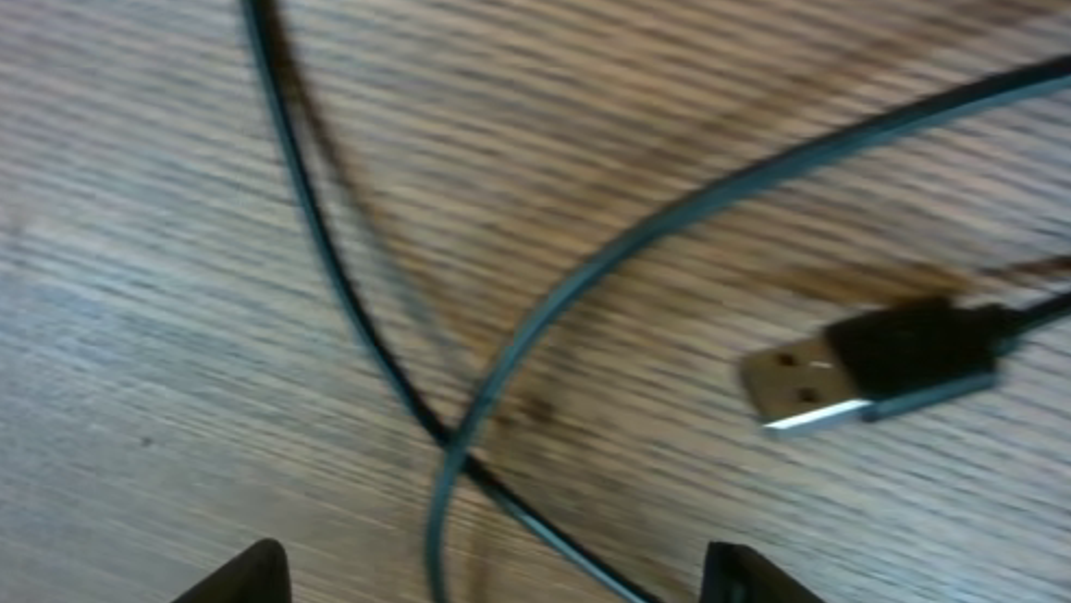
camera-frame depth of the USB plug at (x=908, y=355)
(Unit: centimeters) Around 8.9 centimeters.
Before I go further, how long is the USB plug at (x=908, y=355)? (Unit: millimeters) I'd put the USB plug at (x=908, y=355) at 33 millimeters.
